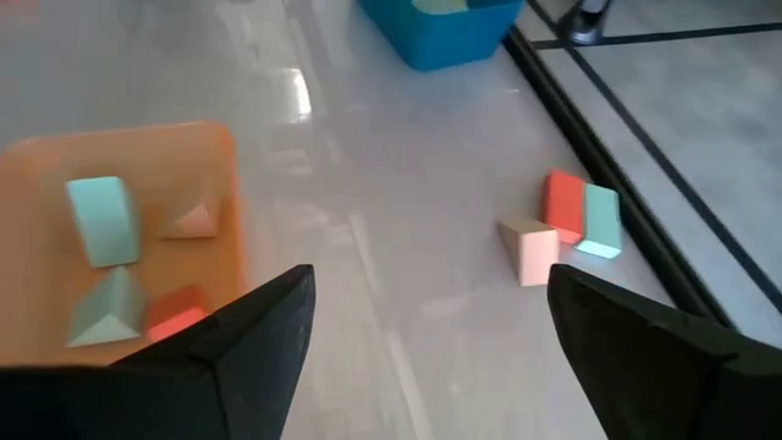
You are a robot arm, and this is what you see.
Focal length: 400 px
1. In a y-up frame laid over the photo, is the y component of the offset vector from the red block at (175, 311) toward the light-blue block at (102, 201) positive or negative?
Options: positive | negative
positive
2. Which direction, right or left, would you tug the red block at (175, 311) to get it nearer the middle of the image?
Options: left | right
right
